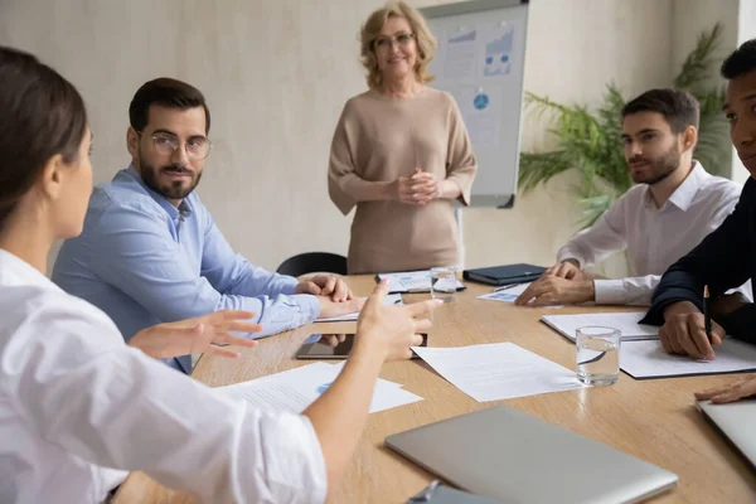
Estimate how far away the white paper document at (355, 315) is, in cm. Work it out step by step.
Edges: (314, 321), (400, 293)
Real size across the view ≈ 25.9 cm
Size in pixels = √((400 − 314)² + (321 − 293)²) = 90 px
Focal length ≈ 630 px
Distance from the camera = focal length × real size ÷ size in pixels = 630 × 25.9 ÷ 90 = 181.3 cm
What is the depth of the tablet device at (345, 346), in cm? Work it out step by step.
Edges: (300, 347), (427, 345)
Real size across the view ≈ 30.0 cm
Size in pixels = √((427 − 300)² + (347 − 345)²) = 127 px
Distance from the camera = focal length × real size ÷ size in pixels = 630 × 30.0 ÷ 127 = 148.8 cm
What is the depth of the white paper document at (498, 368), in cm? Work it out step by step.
Edges: (413, 348), (585, 387)
Real size across the view ≈ 35.7 cm
Size in pixels = √((585 − 413)² + (387 − 348)²) = 176 px
Distance from the camera = focal length × real size ÷ size in pixels = 630 × 35.7 ÷ 176 = 127.8 cm
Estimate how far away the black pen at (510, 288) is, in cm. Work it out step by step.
Edges: (494, 291), (525, 284)
Real size across the view ≈ 11.4 cm
Size in pixels = √((525 − 494)² + (291 − 284)²) = 32 px
Distance from the camera = focal length × real size ÷ size in pixels = 630 × 11.4 ÷ 32 = 224.4 cm
